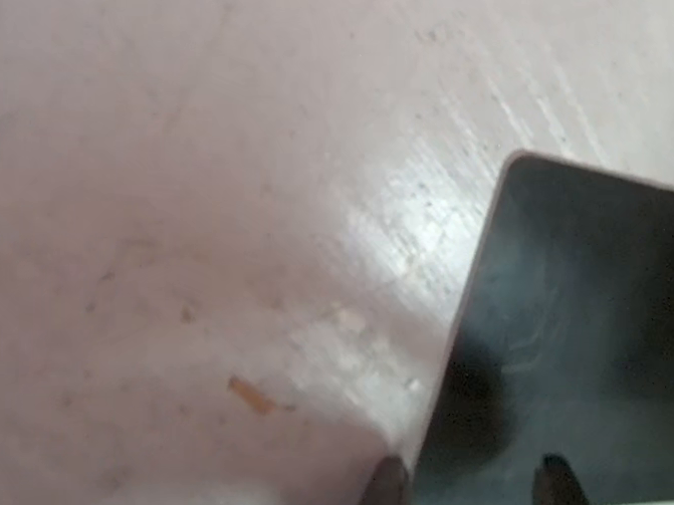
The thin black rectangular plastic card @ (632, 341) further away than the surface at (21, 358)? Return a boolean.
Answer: true
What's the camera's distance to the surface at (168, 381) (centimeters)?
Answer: approximately 8.8 cm
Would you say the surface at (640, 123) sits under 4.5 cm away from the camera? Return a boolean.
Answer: false
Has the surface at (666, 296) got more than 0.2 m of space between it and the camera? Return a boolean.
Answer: false
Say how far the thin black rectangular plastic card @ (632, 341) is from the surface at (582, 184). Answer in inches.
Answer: approximately 1.2 in
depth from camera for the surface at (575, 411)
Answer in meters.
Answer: approximately 0.110 m
